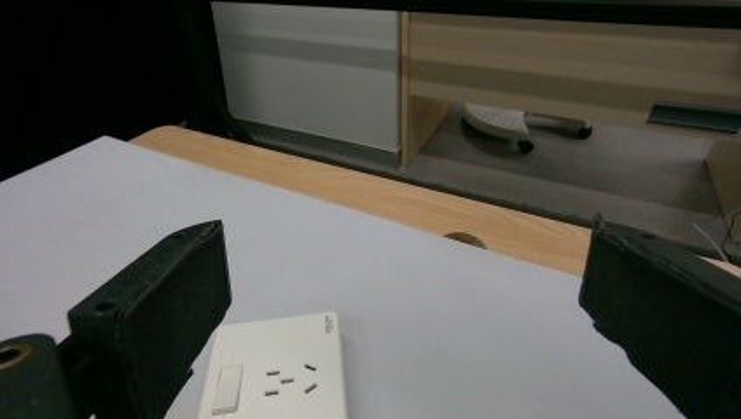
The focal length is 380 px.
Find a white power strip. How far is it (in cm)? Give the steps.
Pixel: (277, 377)
Edges: (210, 365), (341, 365)
Apparent size = 341 - 210 = 131 px
Real size ≈ 8.4 cm
Distance from the camera = focal length × real size / apparent size = 380 × 8.4 / 131 = 24.4 cm
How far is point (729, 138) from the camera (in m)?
1.087
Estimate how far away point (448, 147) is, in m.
1.765
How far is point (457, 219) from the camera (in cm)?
41.8
